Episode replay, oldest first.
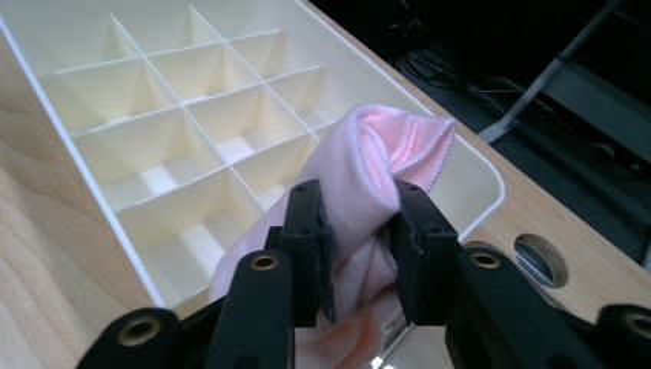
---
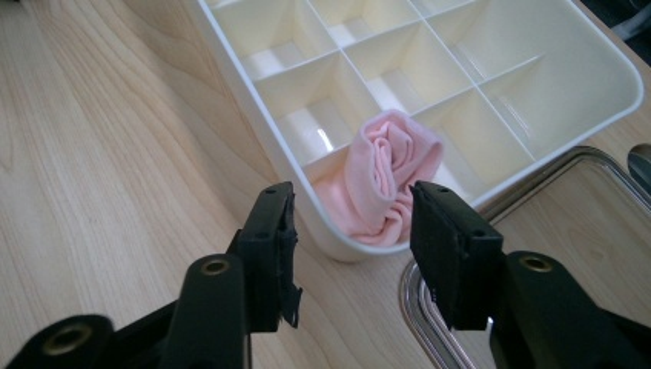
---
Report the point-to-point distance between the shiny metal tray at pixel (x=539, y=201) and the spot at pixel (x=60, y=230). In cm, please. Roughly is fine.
~31 centimetres
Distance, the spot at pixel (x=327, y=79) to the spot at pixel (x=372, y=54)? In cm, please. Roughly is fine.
~3 centimetres
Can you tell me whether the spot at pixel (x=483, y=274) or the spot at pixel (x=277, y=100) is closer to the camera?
the spot at pixel (x=483, y=274)
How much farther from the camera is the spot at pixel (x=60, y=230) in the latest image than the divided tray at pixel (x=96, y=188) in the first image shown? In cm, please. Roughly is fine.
6 centimetres
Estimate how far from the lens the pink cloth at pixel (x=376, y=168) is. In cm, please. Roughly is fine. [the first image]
~9 centimetres
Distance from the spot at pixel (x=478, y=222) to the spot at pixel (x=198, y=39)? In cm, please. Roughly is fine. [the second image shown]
~25 centimetres
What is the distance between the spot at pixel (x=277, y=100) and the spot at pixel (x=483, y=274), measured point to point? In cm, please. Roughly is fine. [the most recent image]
~17 centimetres
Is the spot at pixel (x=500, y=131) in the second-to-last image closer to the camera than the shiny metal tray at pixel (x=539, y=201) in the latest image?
no
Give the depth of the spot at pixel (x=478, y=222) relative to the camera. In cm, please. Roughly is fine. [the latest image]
~7 centimetres
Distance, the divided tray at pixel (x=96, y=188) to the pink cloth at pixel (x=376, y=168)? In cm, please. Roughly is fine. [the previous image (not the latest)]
~12 centimetres
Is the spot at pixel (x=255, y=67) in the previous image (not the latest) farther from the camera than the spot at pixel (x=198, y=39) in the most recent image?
yes
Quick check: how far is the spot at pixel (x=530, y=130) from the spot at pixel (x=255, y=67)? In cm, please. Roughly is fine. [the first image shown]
~158 centimetres
